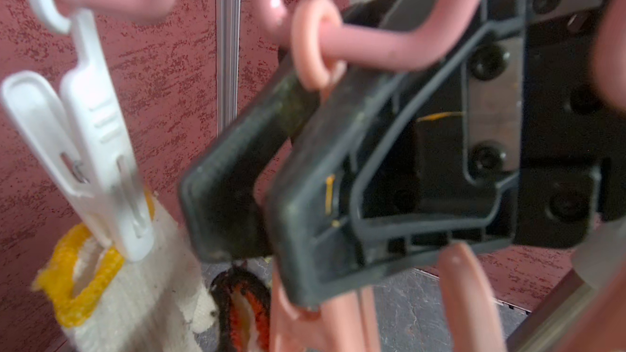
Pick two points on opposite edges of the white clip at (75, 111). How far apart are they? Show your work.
True size ≈ 2.3 cm
Edges: (17, 129), (117, 100)
Size in pixels = sqrt((117 - 17)^2 + (129 - 100)^2) = 104 px
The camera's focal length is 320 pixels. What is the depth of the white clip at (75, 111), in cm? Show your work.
Distance = focal length * true size / size in pixels = 320 * 2.3 / 104 = 7.1 cm
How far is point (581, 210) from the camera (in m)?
0.080
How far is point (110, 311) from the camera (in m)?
0.093
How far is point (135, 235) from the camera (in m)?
0.093
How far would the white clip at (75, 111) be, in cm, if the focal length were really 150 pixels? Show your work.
Distance = focal length * true size / size in pixels = 150 * 2.3 / 104 = 3.3 cm
